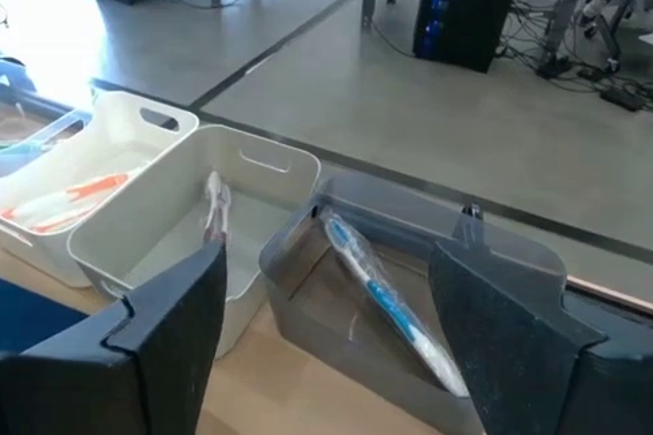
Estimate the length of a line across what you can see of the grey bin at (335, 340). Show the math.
Physical size ≈ 16.5 cm
Edge pixels: (351, 376), (451, 210)
Apparent size = √((451 − 351)² + (376 − 210)²) = 194 px
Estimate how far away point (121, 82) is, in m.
2.375
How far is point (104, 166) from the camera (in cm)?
50.9
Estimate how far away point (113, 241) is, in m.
0.374
